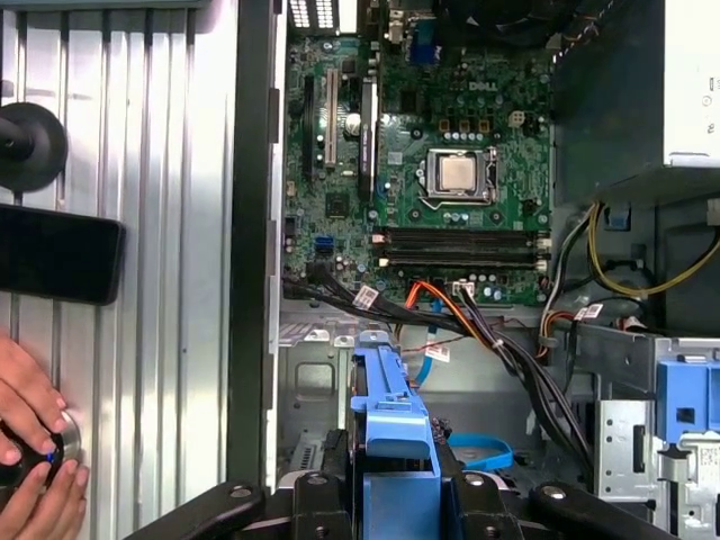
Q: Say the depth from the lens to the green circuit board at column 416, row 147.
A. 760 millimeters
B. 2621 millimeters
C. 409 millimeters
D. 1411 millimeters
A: C. 409 millimeters
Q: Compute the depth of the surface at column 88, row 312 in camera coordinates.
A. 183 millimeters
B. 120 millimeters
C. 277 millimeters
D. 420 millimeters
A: D. 420 millimeters
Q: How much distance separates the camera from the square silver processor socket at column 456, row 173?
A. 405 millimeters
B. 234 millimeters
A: A. 405 millimeters
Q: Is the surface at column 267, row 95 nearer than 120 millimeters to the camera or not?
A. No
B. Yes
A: A. No
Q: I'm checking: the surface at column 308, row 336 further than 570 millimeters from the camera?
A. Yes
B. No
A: B. No
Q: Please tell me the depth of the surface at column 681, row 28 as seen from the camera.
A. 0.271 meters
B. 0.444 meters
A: A. 0.271 meters
